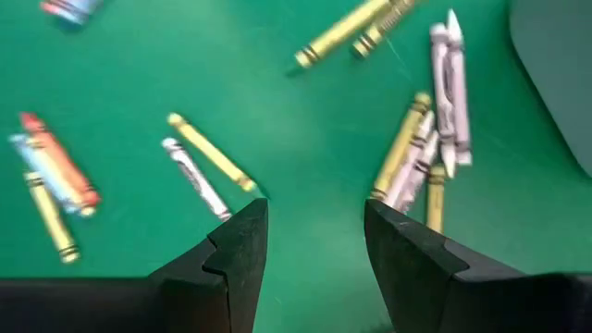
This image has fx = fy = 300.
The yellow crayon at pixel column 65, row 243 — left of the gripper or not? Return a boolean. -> true
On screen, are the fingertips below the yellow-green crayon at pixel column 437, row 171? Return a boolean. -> true
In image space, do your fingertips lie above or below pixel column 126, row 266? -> above
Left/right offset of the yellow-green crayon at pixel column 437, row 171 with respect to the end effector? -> 7.8 cm to the right
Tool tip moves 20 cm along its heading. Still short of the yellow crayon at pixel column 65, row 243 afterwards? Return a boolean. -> false
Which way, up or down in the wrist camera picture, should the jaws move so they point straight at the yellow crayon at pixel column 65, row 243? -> down
